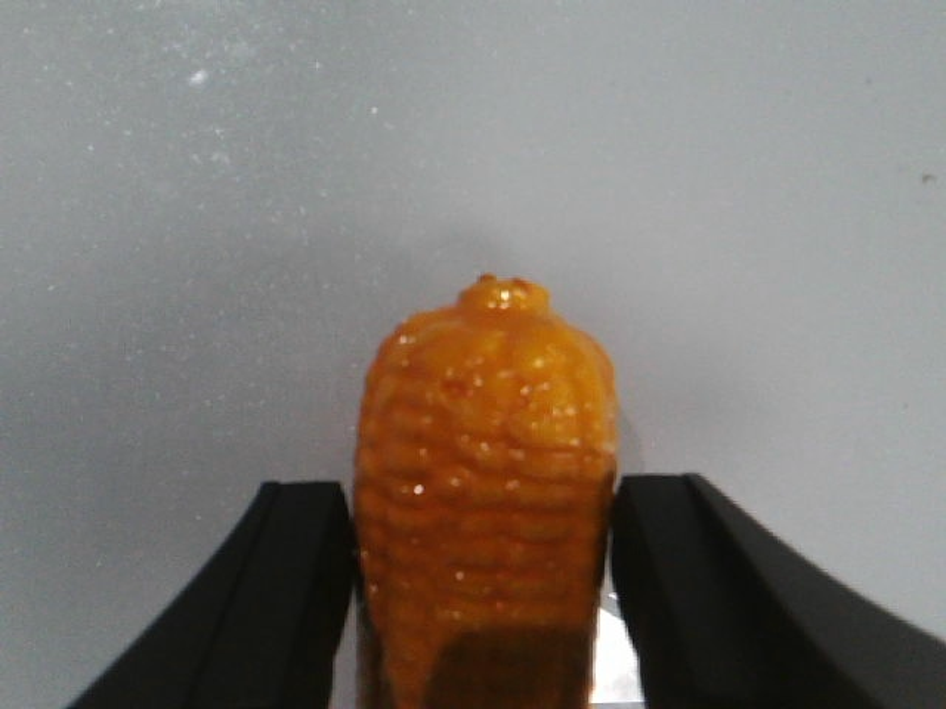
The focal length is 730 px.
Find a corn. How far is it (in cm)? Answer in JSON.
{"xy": [484, 458], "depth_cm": 9.8}
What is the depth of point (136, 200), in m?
0.14
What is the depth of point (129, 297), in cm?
14.4
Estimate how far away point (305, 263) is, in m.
0.14
